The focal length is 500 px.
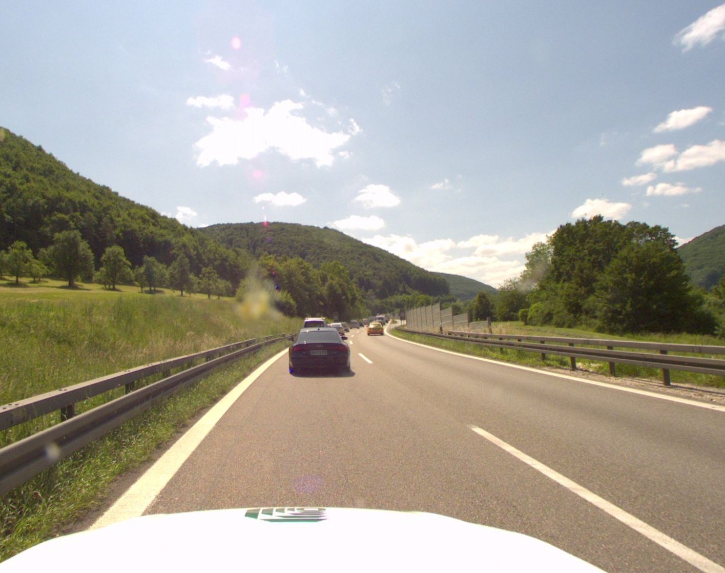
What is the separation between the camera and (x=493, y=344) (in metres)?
22.6

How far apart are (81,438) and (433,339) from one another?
1186 inches

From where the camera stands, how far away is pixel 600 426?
7772 millimetres

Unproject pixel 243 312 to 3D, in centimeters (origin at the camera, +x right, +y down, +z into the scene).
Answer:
(-1350, 294, 5390)

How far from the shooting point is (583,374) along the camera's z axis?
14.7 meters

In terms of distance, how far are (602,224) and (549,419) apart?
7496cm

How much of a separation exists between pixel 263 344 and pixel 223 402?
13.6m

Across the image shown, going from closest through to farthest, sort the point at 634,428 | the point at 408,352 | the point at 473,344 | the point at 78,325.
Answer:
the point at 634,428 → the point at 78,325 → the point at 473,344 → the point at 408,352

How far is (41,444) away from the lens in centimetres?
352

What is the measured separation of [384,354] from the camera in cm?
2372

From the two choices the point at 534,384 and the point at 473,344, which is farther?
the point at 473,344

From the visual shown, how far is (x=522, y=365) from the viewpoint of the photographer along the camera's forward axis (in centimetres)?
1779

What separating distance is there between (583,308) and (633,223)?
19.6 m

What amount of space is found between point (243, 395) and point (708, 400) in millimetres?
8794

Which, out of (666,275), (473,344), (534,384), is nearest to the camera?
(534,384)

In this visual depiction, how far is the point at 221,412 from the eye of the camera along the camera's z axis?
8.29 metres

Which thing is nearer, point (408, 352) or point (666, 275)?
point (408, 352)

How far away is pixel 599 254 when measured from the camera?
7394cm

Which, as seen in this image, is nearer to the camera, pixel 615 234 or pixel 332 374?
pixel 332 374

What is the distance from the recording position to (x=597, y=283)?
6235 centimetres

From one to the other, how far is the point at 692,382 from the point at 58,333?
58.5ft

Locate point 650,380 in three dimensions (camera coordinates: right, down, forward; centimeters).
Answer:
(687, 232, 1341)

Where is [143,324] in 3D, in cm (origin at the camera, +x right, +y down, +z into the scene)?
(-968, 162, 2055)
